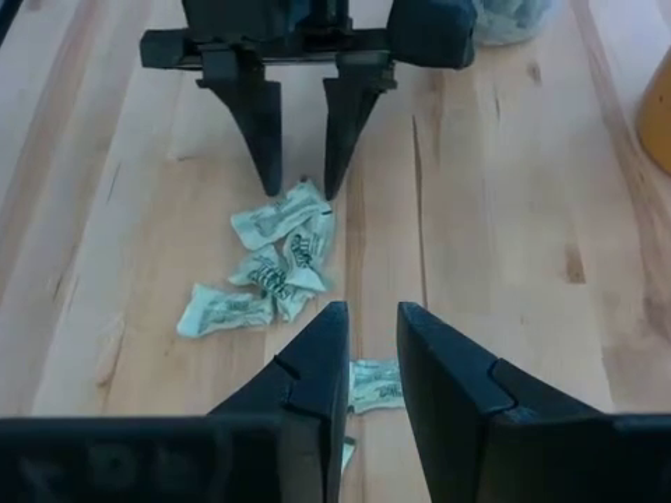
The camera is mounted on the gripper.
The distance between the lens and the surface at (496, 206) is 27 cm.
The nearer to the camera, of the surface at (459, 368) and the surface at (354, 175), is the surface at (459, 368).
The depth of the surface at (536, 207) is 27 cm.
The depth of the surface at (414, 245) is 27 cm.
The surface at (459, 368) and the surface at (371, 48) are 20 cm apart.
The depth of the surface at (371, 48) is 23 cm.
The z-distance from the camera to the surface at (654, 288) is 24 cm.
